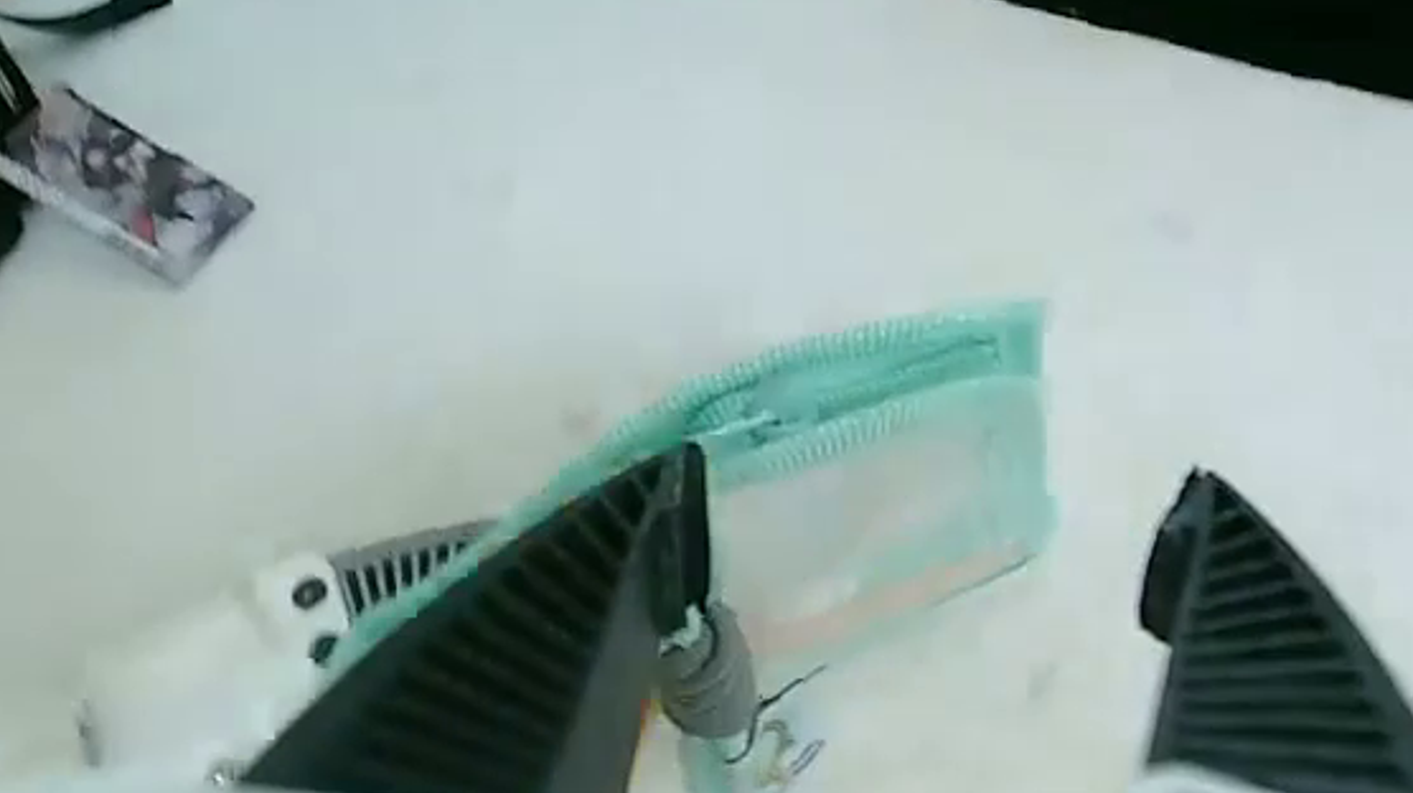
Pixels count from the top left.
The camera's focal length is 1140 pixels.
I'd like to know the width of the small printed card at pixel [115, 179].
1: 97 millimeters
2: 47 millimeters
2
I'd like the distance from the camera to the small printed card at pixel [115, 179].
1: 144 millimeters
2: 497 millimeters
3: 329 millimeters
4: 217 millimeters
2
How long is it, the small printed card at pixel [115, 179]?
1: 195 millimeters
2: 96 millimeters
2
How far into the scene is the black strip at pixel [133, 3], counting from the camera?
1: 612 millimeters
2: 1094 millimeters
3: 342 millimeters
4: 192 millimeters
1
